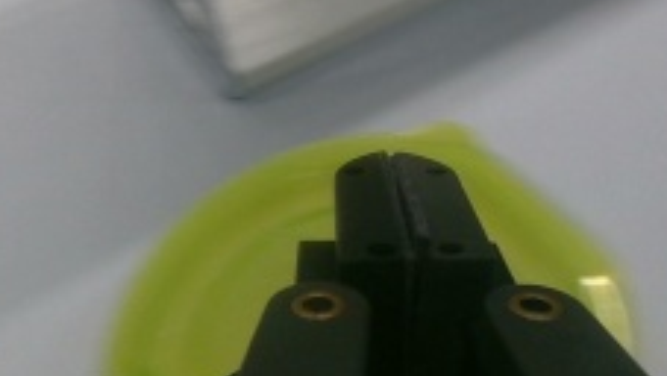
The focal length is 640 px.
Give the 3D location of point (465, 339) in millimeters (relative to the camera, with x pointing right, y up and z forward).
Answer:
(18, -21, 85)

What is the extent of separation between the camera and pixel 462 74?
0.882ft

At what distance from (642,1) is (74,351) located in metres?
0.274

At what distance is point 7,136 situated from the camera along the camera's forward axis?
27.3cm

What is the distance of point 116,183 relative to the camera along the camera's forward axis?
24.9cm

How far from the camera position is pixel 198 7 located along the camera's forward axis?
293mm

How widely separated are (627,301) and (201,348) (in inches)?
5.28

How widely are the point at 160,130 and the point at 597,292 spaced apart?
17.8cm

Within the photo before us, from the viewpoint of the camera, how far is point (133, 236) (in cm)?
23.1

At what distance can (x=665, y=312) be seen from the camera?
0.192m

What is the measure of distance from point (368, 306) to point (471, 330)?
0.015 metres

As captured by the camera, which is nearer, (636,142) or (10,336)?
(10,336)

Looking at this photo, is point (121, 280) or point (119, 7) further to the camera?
point (119, 7)

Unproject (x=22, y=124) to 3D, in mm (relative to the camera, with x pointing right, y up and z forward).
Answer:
(-133, 27, 277)

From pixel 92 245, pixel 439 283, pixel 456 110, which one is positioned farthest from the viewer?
pixel 456 110

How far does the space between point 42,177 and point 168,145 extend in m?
0.051

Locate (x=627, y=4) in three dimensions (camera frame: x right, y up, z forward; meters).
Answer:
(0.132, 0.082, 0.288)

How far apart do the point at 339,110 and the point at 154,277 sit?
100 millimetres

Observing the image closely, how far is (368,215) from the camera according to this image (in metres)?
0.100

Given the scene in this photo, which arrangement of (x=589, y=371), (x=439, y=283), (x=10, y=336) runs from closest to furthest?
(x=589, y=371), (x=439, y=283), (x=10, y=336)

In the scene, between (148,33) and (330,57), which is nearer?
(330,57)

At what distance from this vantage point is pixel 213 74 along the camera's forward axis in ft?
0.932

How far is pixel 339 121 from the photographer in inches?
10.15
